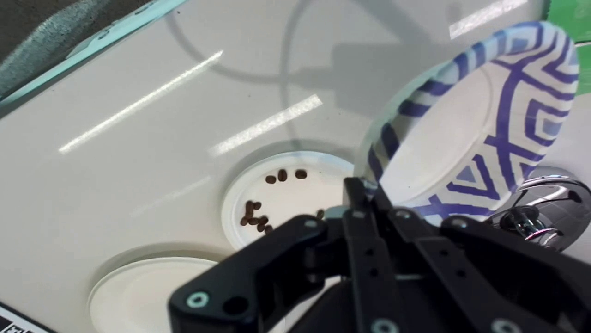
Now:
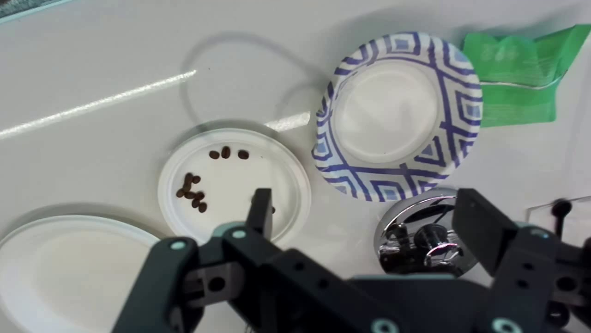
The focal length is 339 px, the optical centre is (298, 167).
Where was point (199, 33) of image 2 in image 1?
[231, 61]
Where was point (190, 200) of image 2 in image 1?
[255, 226]
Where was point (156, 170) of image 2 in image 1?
[216, 204]
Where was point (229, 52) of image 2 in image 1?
[267, 74]
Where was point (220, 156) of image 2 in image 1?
[277, 180]
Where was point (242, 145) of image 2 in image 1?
[298, 166]
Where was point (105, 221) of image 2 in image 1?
[179, 259]
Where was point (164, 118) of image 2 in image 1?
[213, 154]
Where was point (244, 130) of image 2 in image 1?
[298, 152]
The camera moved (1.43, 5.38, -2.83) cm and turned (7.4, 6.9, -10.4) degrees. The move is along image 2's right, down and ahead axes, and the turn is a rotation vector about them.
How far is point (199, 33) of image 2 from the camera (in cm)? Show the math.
In image 1: (231, 61)
Lens distortion: small
With the camera's turn undone = (231, 61) rotated by (-7.4, -6.9, 10.4) degrees = (207, 91)
Disparity in y = 91 - 33 = 58 px
Pixels from centre = 91 - 167 = -76 px
Depth = (focal length * move down - pixels from centre * move ahead) / disparity = (339 * 5.38 - (-76) * (-2.83)) / 58 = (1823.82 - 215.08) / 58 = 1608.74 / 58 = 27.7 cm
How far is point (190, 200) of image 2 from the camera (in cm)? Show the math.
In image 1: (255, 226)
Lens distortion: small
With the camera's turn undone = (255, 226) rotated by (-7.4, -6.9, 10.4) degrees = (196, 261)
Disparity in y = 261 - 200 = 61 px
Pixels from centre = 261 - 167 = 94 px
Depth = (focal length * move down - pixels from centre * move ahead) / disparity = (339 * 5.38 - 94 * (-2.83)) / 61 = (1823.82 - (-266.02)) / 61 = 2089.84 / 61 = 34.3 cm
